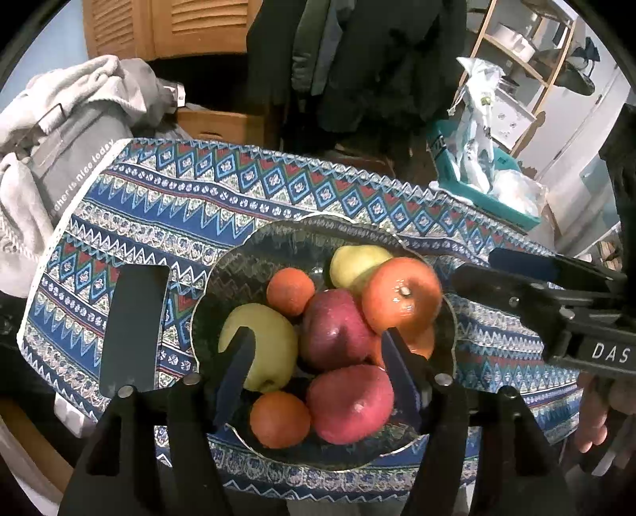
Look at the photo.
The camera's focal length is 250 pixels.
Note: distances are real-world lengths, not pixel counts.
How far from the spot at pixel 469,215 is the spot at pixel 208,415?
Approx. 406 mm.

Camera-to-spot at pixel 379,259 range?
Approx. 219 mm.

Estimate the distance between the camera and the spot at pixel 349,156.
Approx. 732 mm.

